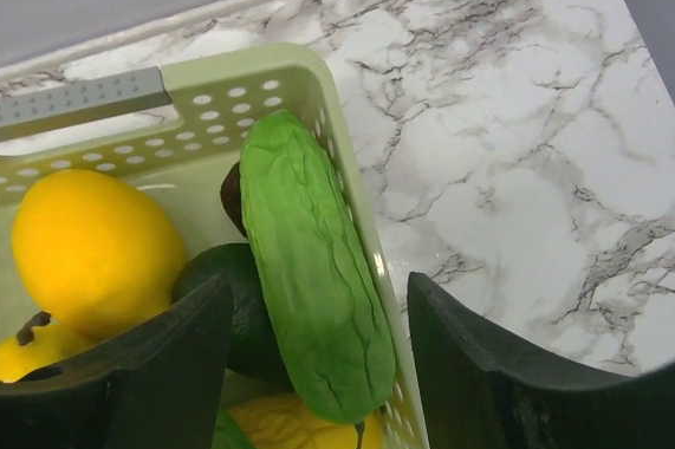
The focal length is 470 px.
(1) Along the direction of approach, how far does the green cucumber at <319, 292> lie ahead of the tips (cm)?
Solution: Only counting the approach direction, the green cucumber at <319, 292> is forward of the fingertip plane by 0.7 cm.
